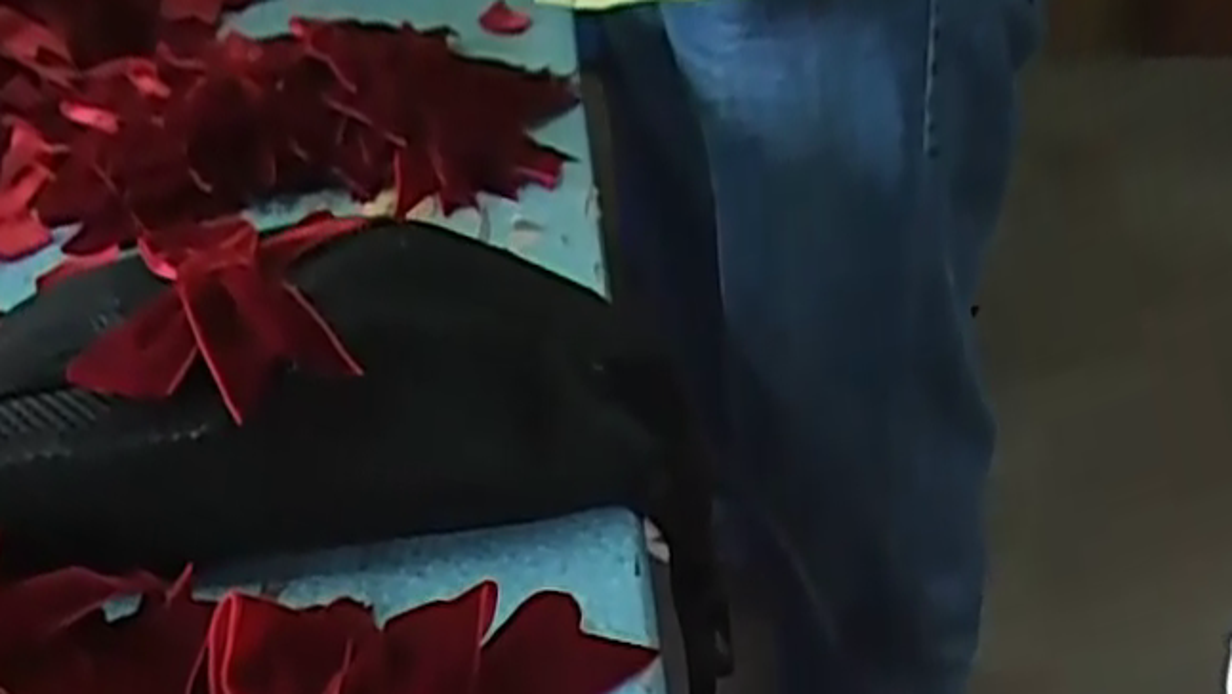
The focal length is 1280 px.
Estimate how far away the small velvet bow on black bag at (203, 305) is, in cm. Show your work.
Endpoints: (66, 370), (362, 370)
Actual size ≈ 9.9 cm
Size in pixels = 362 - 66 = 296 px
Depth = focal length × actual size / size in pixels = 1280 × 9.9 / 296 = 42.8 cm
